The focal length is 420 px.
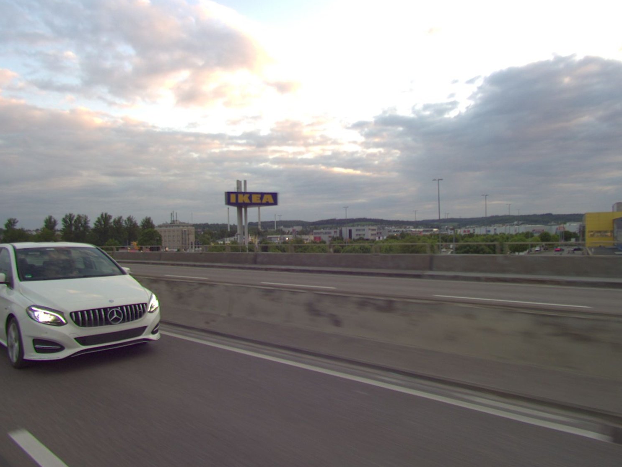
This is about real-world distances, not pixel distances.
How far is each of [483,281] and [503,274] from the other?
0.77m

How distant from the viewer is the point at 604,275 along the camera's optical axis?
1194 centimetres

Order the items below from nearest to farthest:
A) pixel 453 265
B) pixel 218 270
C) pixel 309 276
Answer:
pixel 453 265 → pixel 309 276 → pixel 218 270

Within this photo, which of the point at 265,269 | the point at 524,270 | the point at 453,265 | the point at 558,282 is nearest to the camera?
the point at 558,282

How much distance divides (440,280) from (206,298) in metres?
8.69

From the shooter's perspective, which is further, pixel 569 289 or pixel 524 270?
pixel 524 270

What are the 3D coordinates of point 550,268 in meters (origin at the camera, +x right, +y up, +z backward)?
(7.14, -1.01, -12.76)

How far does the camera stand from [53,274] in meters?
6.60

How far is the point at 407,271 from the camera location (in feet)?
50.6

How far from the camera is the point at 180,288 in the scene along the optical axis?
28.9 feet

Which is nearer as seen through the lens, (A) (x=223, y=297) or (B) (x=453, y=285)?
(A) (x=223, y=297)

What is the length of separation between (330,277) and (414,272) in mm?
3057

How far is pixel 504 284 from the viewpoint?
12229 mm

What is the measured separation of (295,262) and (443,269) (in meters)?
6.91

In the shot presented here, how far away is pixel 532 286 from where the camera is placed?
11.6m

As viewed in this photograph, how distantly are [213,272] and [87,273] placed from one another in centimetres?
1285

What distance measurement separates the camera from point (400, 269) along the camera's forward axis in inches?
624

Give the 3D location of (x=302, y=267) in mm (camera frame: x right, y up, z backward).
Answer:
(-394, -1491, -18779)

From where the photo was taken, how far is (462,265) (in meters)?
14.4

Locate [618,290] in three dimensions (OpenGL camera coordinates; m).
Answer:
(7.32, -1.34, -10.28)

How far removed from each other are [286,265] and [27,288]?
1405cm

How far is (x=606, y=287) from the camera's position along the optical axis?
36.1 feet

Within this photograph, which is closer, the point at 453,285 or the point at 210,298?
the point at 210,298
